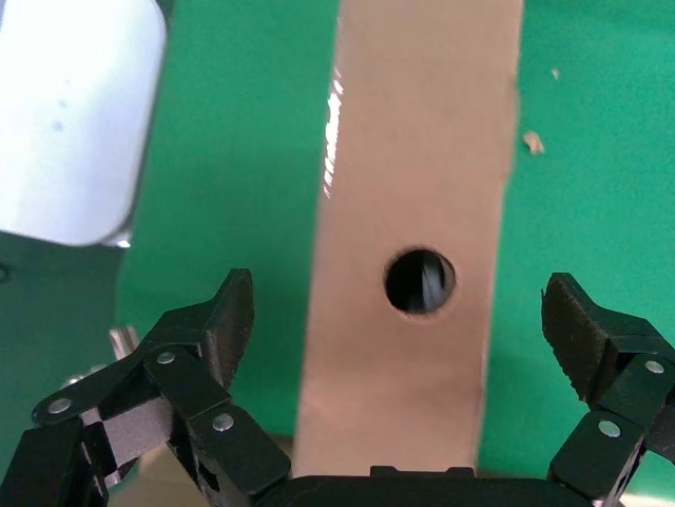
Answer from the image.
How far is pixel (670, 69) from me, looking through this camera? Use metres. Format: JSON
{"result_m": 0.317}
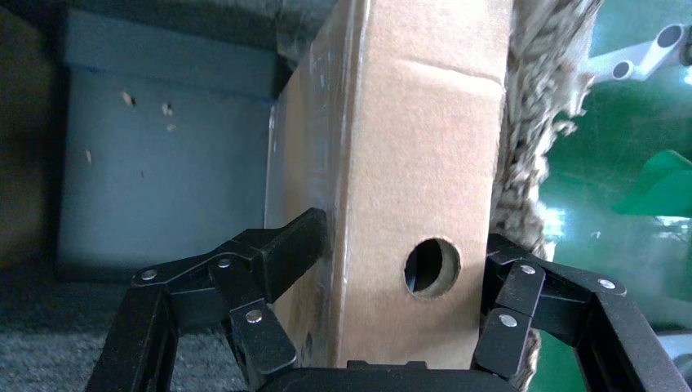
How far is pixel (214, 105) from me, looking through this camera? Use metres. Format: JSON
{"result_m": 0.325}
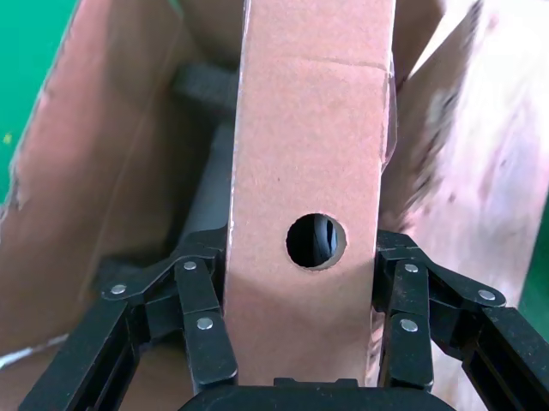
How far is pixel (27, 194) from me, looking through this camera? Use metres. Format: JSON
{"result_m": 0.304}
